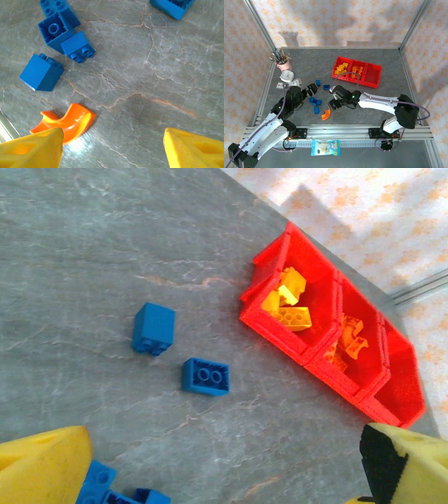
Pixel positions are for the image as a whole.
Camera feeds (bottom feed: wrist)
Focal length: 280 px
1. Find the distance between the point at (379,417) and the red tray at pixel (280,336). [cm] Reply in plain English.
Measured point to point, the point at (379,417) and the red tray at pixel (280,336) are 23.7 centimetres apart.
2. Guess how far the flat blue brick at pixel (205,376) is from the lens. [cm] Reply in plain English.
From where the picture was taken, the flat blue brick at pixel (205,376) is about 29.5 centimetres away.
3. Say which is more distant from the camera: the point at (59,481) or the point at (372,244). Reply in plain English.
Seen from the camera, of the point at (59,481) and the point at (372,244) the further one is the point at (372,244).
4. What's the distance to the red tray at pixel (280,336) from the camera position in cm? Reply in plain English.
Seen from the camera, the red tray at pixel (280,336) lies at a depth of 36.6 centimetres.
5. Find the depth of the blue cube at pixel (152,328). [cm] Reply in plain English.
The blue cube at pixel (152,328) lies at roughly 26.3 centimetres from the camera.
